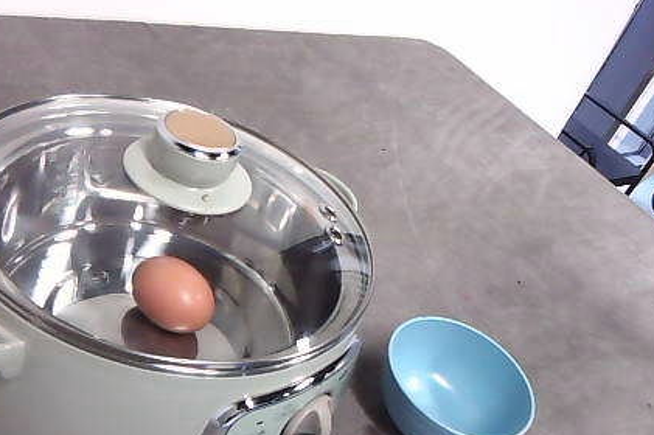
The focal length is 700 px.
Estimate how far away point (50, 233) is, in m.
0.446
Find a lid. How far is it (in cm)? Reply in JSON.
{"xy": [70, 188], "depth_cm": 44.8}
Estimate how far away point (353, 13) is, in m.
1.096
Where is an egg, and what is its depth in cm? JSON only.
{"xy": [170, 291], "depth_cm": 43.7}
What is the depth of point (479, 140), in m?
0.990
